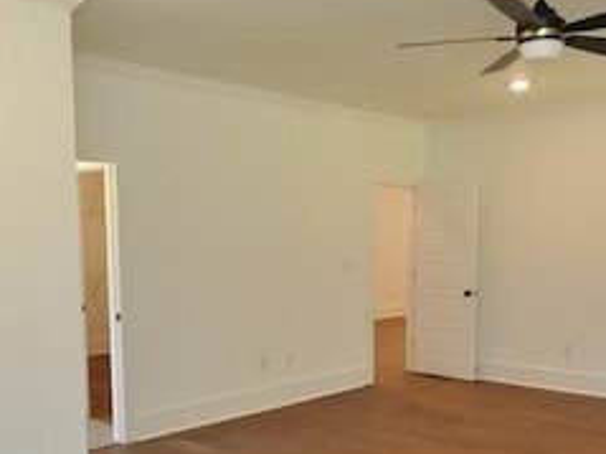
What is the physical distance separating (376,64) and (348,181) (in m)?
1.94

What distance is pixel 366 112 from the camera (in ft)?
23.1

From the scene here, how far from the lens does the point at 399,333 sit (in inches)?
412

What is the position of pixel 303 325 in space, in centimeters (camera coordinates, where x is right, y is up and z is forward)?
(2, -90, 650)

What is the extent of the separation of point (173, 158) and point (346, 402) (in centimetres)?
259

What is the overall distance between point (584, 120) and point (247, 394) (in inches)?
151

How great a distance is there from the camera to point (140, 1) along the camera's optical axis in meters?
3.91

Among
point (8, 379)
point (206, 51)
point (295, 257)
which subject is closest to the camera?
point (8, 379)

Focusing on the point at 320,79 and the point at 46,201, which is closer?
the point at 46,201

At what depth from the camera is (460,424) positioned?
554 cm

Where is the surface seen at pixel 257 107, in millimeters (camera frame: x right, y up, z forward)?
(-349, 949, 6169)

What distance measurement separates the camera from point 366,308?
7109mm

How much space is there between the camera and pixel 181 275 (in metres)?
5.62

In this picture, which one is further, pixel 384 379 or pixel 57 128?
pixel 384 379

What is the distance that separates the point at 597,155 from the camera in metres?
6.43

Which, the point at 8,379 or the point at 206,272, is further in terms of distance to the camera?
the point at 206,272

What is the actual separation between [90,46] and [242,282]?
6.96ft

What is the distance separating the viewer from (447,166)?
7.56 m

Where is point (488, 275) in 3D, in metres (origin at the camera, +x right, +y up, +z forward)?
(1.88, -0.50, 7.22)

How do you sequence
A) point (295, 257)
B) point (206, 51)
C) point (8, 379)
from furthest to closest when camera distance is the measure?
point (295, 257)
point (206, 51)
point (8, 379)

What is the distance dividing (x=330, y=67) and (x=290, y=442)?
2.68 meters

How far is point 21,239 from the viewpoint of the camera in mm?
3607

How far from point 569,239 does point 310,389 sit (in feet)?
9.03
